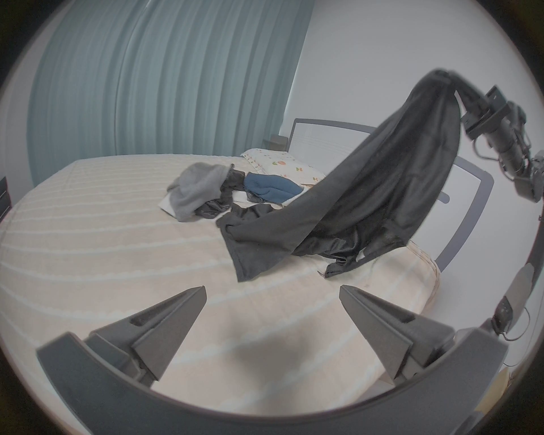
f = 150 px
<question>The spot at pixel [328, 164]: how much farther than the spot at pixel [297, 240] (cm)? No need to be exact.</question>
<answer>70</answer>
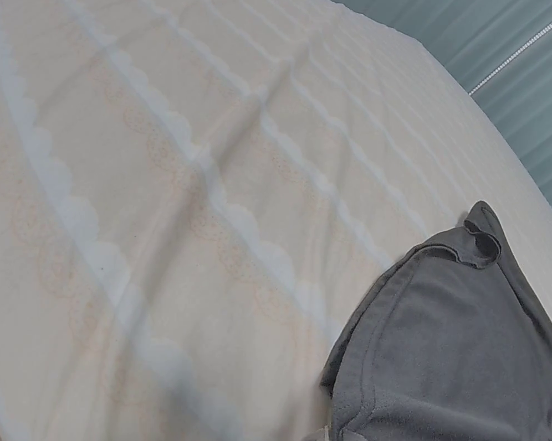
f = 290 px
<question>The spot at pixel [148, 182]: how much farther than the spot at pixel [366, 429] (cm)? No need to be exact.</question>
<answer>4</answer>
